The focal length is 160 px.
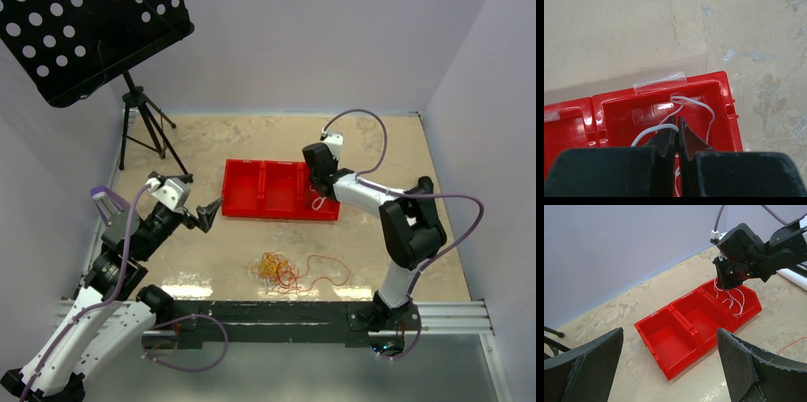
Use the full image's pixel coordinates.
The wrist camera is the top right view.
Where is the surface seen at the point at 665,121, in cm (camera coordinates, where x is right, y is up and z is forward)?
(-1.8, -2.7, 21.3)

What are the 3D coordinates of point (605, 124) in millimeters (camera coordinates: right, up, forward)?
(-63, -20, 138)

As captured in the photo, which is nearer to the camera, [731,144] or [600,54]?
[731,144]

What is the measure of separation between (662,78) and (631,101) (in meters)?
0.034

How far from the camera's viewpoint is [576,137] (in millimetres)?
211

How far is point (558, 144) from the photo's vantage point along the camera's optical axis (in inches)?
8.27

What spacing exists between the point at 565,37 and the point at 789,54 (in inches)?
12.27

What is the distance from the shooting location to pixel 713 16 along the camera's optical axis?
22.5 centimetres

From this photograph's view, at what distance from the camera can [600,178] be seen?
0.030 metres

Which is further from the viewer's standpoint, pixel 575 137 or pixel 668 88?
pixel 575 137

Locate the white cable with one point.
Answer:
(650,129)

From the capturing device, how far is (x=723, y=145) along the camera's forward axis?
0.164 meters

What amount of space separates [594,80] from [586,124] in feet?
0.337

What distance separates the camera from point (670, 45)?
0.222 metres

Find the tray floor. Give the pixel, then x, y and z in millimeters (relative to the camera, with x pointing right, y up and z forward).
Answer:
(725, 88), at (40, 11, 140)

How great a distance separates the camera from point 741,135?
0.216 meters

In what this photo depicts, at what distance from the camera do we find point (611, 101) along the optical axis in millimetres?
137

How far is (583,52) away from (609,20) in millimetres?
58
